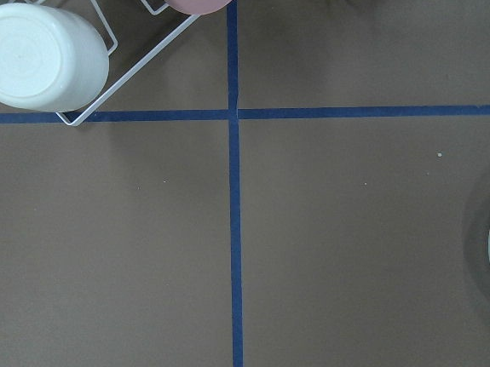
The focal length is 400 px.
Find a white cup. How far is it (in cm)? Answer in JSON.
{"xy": [38, 58], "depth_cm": 21.8}
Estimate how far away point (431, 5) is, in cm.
37.6
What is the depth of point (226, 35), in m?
0.376
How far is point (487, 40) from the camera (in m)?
0.377
